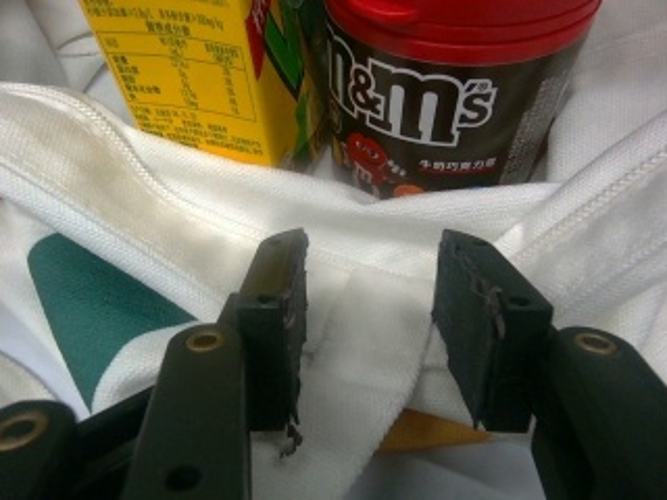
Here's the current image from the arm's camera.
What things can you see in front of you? I can see a yellow carton, a brown container with a red lid, and white fabric with green and orange patches.
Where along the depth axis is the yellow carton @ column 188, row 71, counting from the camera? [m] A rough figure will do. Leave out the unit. 0.11
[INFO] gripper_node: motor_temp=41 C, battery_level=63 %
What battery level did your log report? The log reported a battery level of 63%.
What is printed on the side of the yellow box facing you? A table with small dark text
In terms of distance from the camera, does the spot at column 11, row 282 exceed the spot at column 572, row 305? Yes.
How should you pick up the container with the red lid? Grip it gently around its brown body rather than by the lid, in case the lid comes off.
